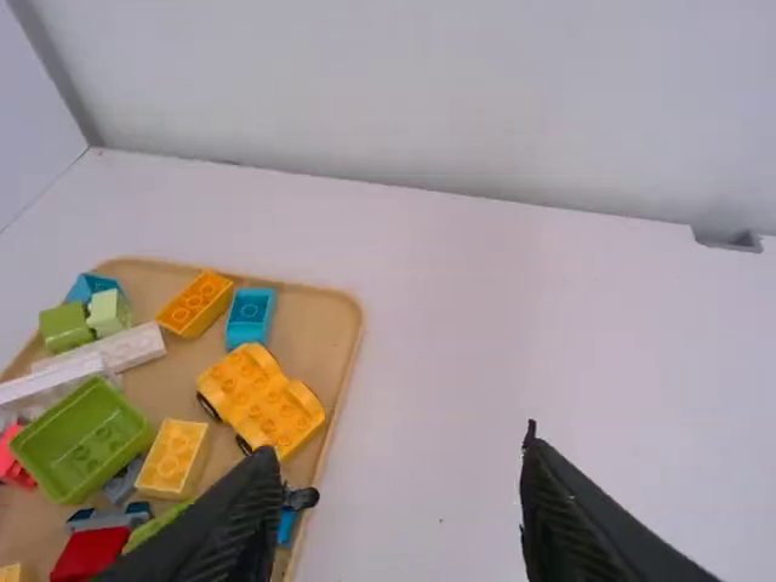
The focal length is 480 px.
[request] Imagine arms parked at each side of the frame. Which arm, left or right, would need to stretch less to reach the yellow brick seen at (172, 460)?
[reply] left
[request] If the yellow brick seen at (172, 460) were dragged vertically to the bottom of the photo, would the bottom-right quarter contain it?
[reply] no
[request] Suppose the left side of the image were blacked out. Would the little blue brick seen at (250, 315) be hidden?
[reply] yes
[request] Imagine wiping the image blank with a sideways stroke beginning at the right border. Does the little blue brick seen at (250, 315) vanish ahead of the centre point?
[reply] no
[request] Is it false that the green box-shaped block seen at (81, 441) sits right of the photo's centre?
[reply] yes
